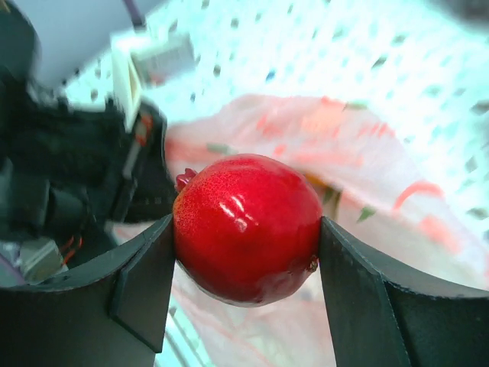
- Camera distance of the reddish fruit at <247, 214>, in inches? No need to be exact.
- That's 5 inches.
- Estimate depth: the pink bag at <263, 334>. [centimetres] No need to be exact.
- 33 centimetres.
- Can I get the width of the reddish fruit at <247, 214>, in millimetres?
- 62 millimetres or so.
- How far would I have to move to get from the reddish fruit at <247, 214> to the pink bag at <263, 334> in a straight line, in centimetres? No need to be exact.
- The distance is about 26 centimetres.
